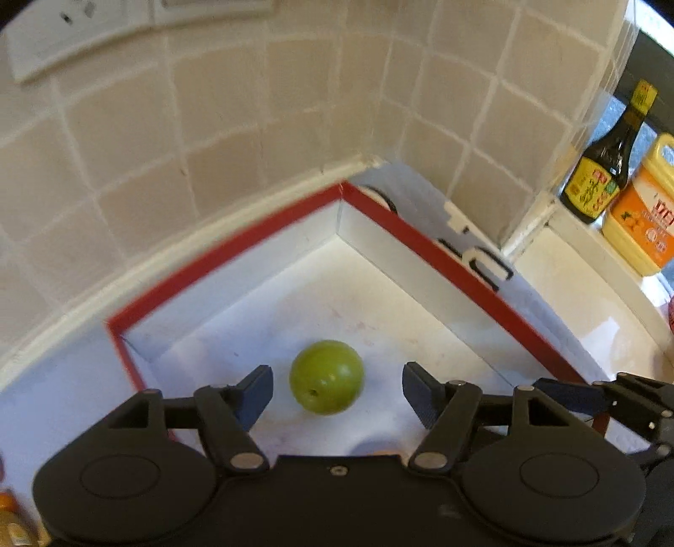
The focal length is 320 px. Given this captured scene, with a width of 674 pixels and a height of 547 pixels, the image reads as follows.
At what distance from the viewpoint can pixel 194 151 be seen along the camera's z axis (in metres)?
0.207

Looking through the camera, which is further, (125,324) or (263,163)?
(263,163)

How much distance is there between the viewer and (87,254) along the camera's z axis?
0.191 m

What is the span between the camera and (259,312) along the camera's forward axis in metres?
0.256

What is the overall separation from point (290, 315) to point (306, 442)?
10.5 centimetres

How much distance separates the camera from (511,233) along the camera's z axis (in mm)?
276

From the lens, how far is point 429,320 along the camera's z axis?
0.890 ft

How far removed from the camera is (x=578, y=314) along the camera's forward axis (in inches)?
13.39

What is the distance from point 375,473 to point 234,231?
0.267 meters

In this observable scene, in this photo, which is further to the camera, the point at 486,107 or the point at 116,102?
the point at 486,107

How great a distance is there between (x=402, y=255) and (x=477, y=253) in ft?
0.276

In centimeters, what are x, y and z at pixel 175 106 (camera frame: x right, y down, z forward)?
(-11.0, -12.8, 16.6)

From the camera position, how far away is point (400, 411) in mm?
225

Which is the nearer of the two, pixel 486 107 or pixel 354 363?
pixel 354 363

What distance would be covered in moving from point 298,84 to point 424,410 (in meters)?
0.256

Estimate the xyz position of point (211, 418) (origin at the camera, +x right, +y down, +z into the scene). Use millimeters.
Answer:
(-35, 35, 77)

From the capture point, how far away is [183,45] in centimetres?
13.4

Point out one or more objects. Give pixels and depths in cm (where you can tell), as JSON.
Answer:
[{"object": "round green fruit", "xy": [326, 377], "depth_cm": 18.8}, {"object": "yellow-orange container", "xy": [645, 210]}, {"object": "dark sauce bottle", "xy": [606, 159]}]
